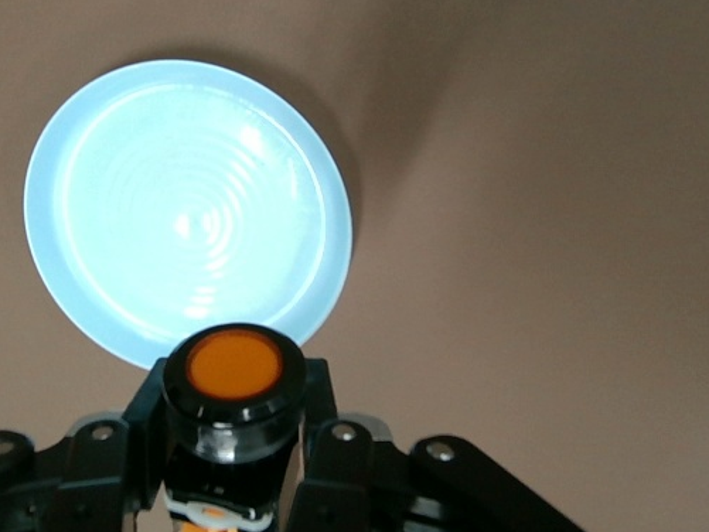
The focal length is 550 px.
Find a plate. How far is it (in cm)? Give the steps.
Pixel: (186, 198)
Opposite edges: (26, 233), (342, 183)
Apparent size = sqrt((342 - 26)^2 + (233 - 183)^2) = 320 px
Actual size ≈ 18.2 cm
Depth = focal length * actual size / apparent size = 550 * 18.2 / 320 = 31.3 cm
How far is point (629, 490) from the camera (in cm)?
33.4
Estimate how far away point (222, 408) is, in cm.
12.1
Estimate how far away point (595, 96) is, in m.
0.27
